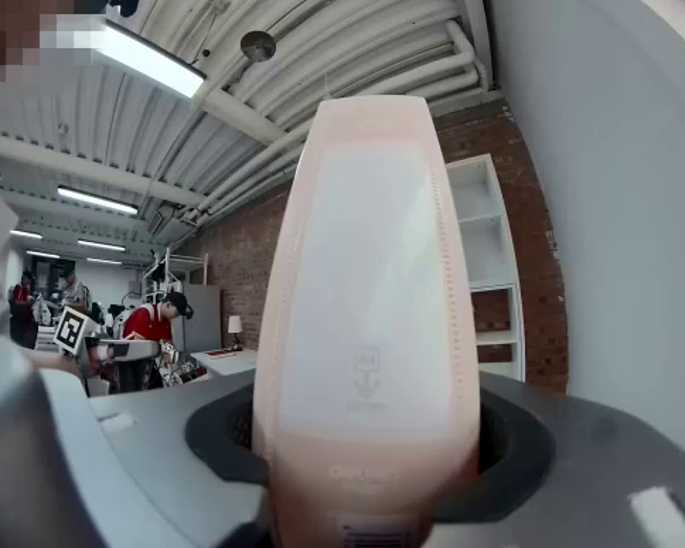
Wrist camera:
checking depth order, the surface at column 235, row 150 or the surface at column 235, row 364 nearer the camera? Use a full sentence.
Of the two, the surface at column 235, row 150 and the surface at column 235, row 364, the one nearest the camera is the surface at column 235, row 364.
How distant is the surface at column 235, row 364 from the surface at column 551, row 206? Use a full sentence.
Measured point to point, the surface at column 551, row 206 and the surface at column 235, row 364 are 2.486 meters apart.
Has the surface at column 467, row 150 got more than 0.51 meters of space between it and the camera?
Yes
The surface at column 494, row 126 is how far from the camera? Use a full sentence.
The surface at column 494, row 126 appears at a camera distance of 1.020 meters.
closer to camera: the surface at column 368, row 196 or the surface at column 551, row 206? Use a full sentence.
Out of the surface at column 368, row 196 and the surface at column 551, row 206, closest to the camera is the surface at column 368, row 196.
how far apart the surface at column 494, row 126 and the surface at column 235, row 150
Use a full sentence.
The 3D distance between the surface at column 494, row 126 and the surface at column 235, row 150 comes to 2.522 meters.
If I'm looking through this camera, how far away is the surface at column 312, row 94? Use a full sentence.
The estimated depth of the surface at column 312, row 94 from the camera is 1.476 meters.
